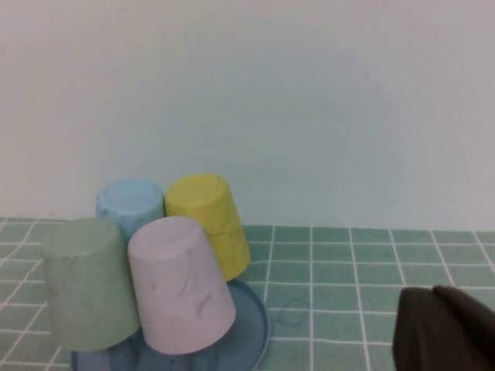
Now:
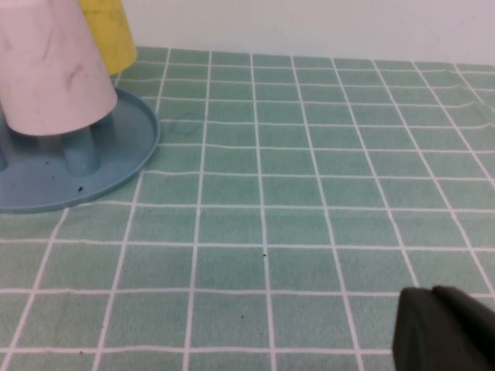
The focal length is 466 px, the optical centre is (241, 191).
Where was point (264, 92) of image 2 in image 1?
[366, 274]
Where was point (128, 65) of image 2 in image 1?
[243, 269]
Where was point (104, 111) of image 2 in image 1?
[226, 328]
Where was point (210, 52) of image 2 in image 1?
[311, 228]
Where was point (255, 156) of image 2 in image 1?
[363, 354]
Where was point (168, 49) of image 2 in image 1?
[273, 227]
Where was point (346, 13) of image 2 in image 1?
[442, 192]
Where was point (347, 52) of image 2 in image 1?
[446, 225]
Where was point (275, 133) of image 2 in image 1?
[381, 324]
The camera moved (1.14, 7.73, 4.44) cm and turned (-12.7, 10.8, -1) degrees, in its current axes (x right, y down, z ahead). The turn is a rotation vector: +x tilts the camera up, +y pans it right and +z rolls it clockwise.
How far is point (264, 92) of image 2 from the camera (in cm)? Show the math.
Same point in image 1: (366, 274)
Lens distortion: small
Without the rotation = (366, 274) rotated by (12.7, -10.8, 1) degrees = (273, 170)
Disparity in y = 170 - 92 = 78 px
Pixels from centre = 170 - 191 = -21 px
Depth = (focal length * move down - pixels from centre * move ahead) / disparity = (466 * 7.73 - (-21) * 4.44) / 78 = (3602.18 - (-93.24)) / 78 = 3695.42 / 78 = 47.4 cm
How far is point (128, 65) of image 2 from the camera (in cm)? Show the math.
Same point in image 1: (243, 269)
Lens distortion: small
Without the rotation = (243, 269) rotated by (12.7, -10.8, 1) degrees = (154, 164)
Disparity in y = 164 - 65 = 99 px
Pixels from centre = 164 - 191 = -27 px
Depth = (focal length * move down - pixels from centre * move ahead) / disparity = (466 * 7.73 - (-27) * 4.44) / 99 = (3602.18 - (-119.88)) / 99 = 3722.06 / 99 = 37.6 cm
